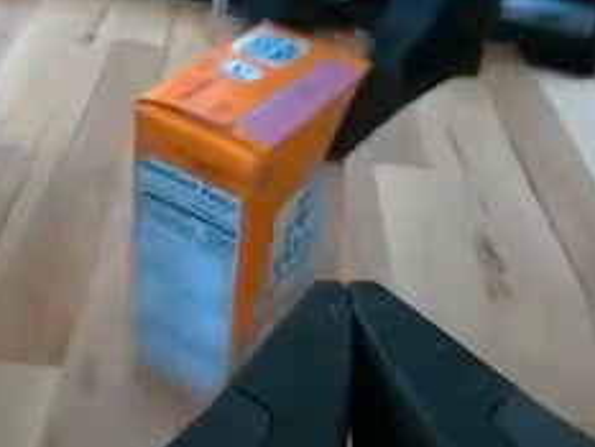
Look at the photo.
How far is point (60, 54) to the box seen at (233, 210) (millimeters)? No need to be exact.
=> 318 mm.
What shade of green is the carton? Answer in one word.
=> Orange
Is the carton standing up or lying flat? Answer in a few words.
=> Standing upright
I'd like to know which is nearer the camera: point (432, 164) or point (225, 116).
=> Point (225, 116).
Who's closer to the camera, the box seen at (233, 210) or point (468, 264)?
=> The box seen at (233, 210).
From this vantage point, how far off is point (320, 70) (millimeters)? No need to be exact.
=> 264 mm.
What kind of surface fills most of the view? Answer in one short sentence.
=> It is a light brown wooden surface made of planks.
